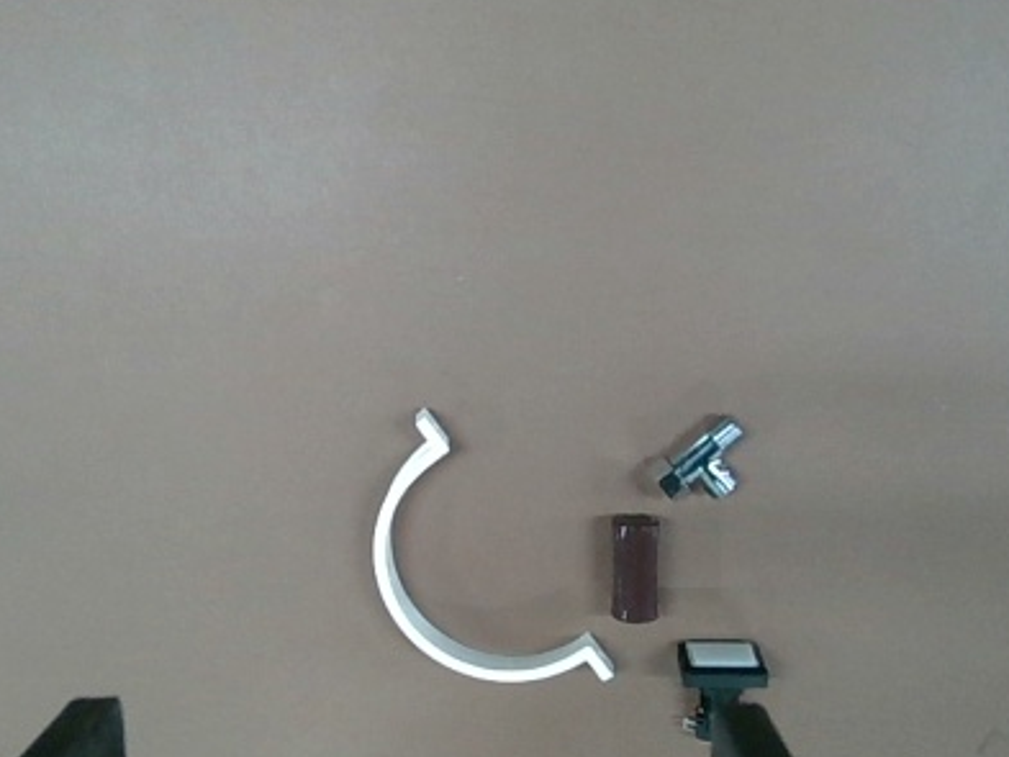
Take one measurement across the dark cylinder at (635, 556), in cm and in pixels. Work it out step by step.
Actual size ≈ 6.5 cm
Endpoints: (635, 514), (635, 622)
Apparent size = 622 − 514 = 108 px
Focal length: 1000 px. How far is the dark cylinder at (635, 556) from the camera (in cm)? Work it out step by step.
Depth = focal length × actual size ÷ apparent size = 1000 × 6.5 ÷ 108 = 60.2 cm
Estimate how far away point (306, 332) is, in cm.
61.3
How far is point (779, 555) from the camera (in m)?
0.614
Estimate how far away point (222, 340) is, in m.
0.617
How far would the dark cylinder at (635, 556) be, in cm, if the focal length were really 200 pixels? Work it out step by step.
Depth = focal length × actual size ÷ apparent size = 200 × 6.5 ÷ 108 = 12.0 cm
